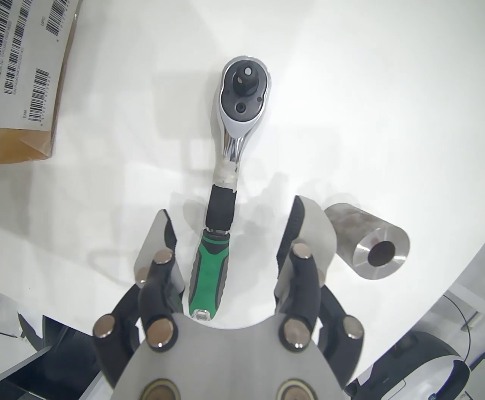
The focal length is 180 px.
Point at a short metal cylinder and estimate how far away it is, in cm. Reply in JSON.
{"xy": [374, 246], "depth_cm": 11.4}
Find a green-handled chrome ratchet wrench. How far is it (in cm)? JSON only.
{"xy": [243, 93], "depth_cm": 10.8}
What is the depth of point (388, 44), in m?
0.117
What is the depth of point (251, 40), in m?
0.117
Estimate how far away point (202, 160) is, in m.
0.141
